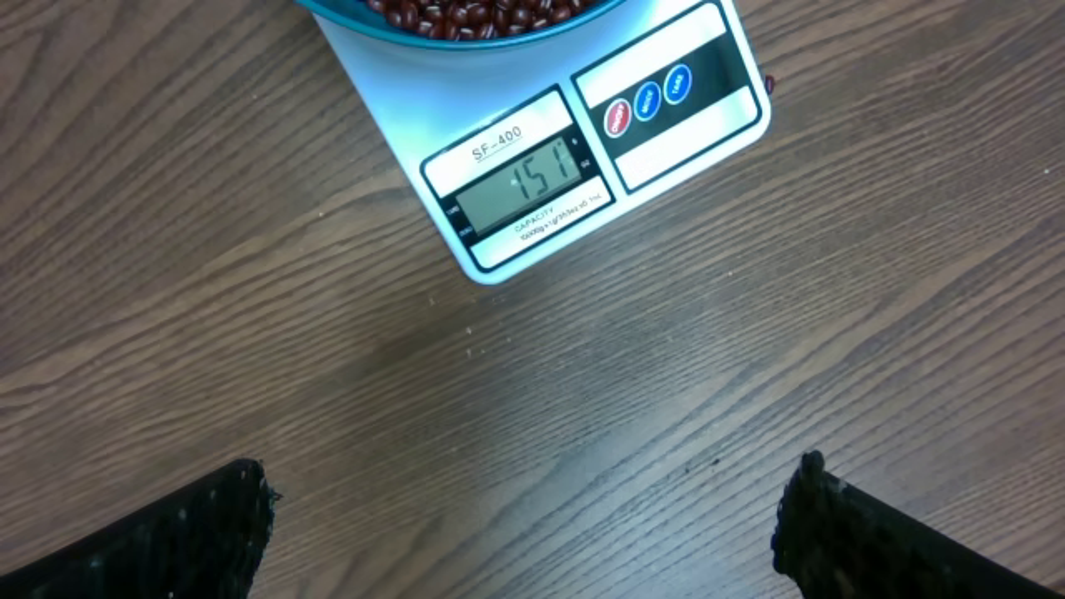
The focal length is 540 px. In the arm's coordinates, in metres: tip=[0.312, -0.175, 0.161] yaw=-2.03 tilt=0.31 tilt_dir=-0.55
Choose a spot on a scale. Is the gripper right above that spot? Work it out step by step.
Scale: pixel (668, 142)
Going straight down, the gripper lands at: (523, 319)
Gap right in the image ~ 0.062 m
Gap up in the image ~ 0.082 m
Image right, in the arm's axes = (cos(yaw), sin(yaw)) = (cos(-2.03), sin(-2.03)) = (-0.443, -0.896)
Image up, in the arm's axes = (-sin(yaw), cos(yaw)) = (0.896, -0.443)
Move = gap right * image right + gap up * image up = 0.062 * (-0.443, -0.896) + 0.082 * (0.896, -0.443) = (0.046, -0.092) m
Target = tip + move = (0.312, -0.175) + (0.046, -0.092) = (0.358, -0.267) m
Distance to move = sqrt(0.046**2 + (-0.092)**2) = 0.103 m
Lined up (within 0.02 m)? 0.103 >= 0.02, so no
